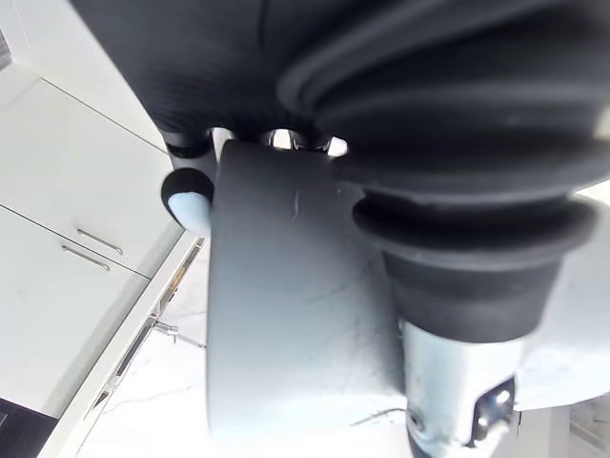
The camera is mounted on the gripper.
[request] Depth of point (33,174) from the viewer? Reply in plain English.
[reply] Looks like 74.0 cm.
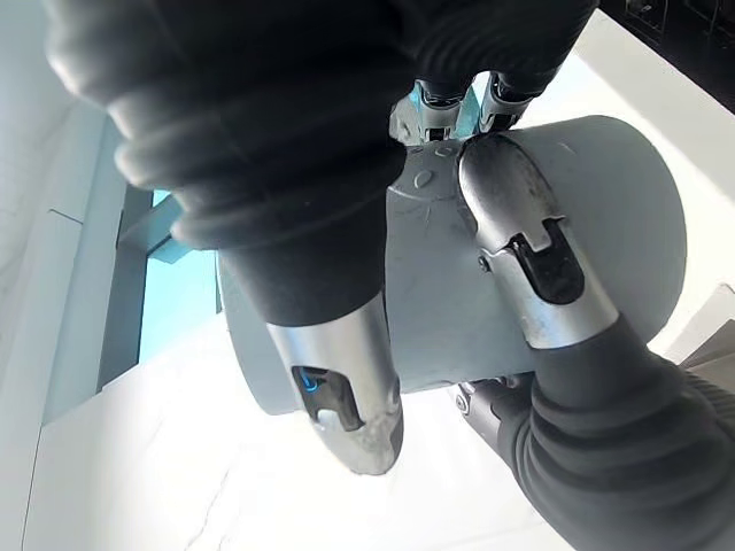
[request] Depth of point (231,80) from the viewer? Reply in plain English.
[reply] Looks like 4.8 cm.
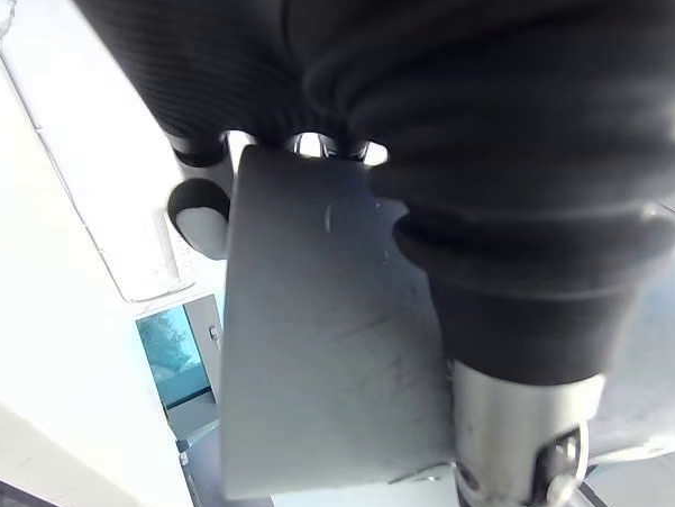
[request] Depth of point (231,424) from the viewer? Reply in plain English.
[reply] Looks like 7.7 cm.
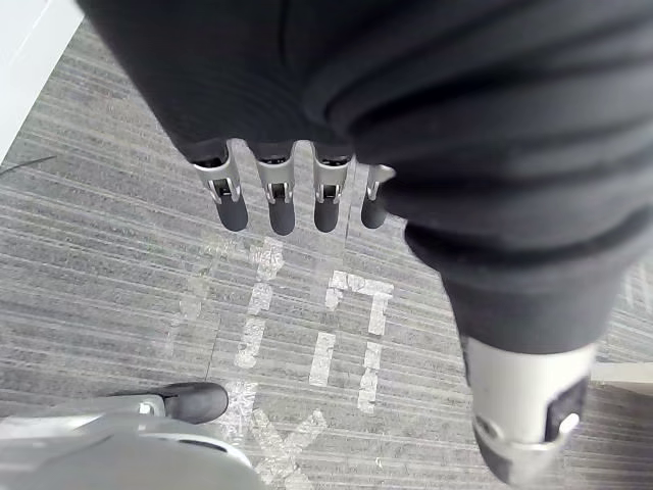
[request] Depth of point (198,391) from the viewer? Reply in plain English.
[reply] Looks like 54.3 cm.
